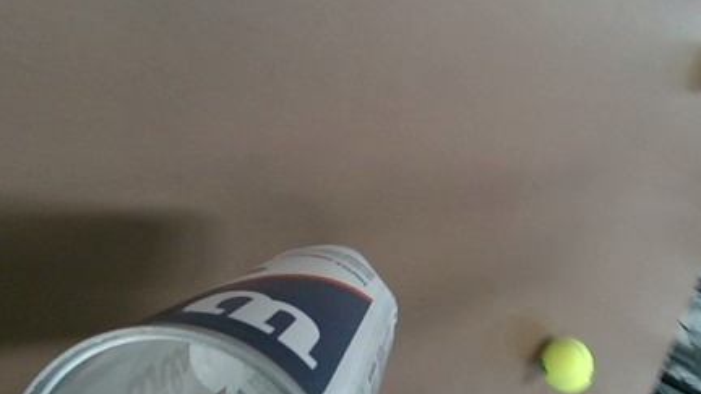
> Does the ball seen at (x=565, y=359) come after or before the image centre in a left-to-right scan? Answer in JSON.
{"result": "after"}
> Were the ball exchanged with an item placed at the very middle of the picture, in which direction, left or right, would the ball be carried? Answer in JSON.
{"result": "left"}
